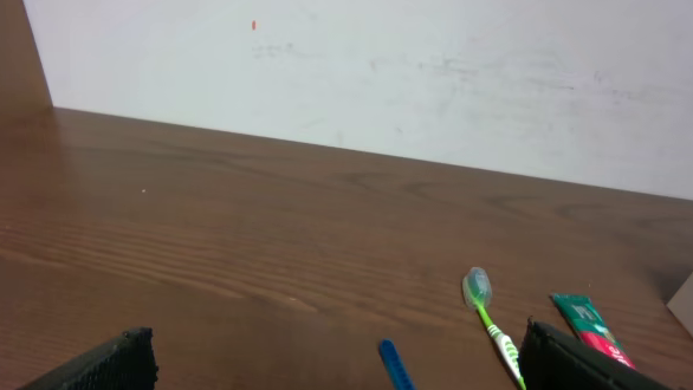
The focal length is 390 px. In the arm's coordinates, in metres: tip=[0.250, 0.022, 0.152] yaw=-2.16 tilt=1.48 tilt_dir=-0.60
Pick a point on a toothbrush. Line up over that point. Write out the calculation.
Toothbrush: at (475, 284)
Spot straight below the gripper: below the image
Gap right in the image: about 0.149 m
Gap up in the image: about 0.195 m
Image right, in the arm's axes = (cos(yaw), sin(yaw)) = (cos(-2.16), sin(-2.16)) = (-0.556, -0.831)
Image up, in the arm's axes = (-sin(yaw), cos(yaw)) = (0.831, -0.556)
Move = gap right * image right + gap up * image up = 0.149 * (-0.556, -0.831) + 0.195 * (0.831, -0.556) = (0.079, -0.232) m
Target = tip + move = (0.250, 0.022) + (0.079, -0.232) = (0.329, -0.210) m
Distance to move = sqrt(0.079^2 + (-0.232)^2) = 0.245 m
Lined up before moving (within 0.02 m)? 0.245 >= 0.02, so no
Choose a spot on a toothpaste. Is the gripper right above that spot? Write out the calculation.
Toothpaste: at (576, 306)
Spot straight below the gripper: below the image
Gap right in the image: about 0.243 m
Gap up in the image: about 0.187 m
Image right, in the arm's axes = (cos(yaw), sin(yaw)) = (cos(-2.16), sin(-2.16)) = (-0.556, -0.831)
Image up, in the arm's axes = (-sin(yaw), cos(yaw)) = (0.831, -0.556)
Move = gap right * image right + gap up * image up = 0.243 * (-0.556, -0.831) + 0.187 * (0.831, -0.556) = (0.020, -0.306) m
Target = tip + move = (0.250, 0.022) + (0.020, -0.306) = (0.270, -0.284) m
Distance to move = sqrt(0.020^2 + (-0.306)^2) = 0.307 m
Lined up (within 0.02 m)? 0.307 >= 0.02, so no
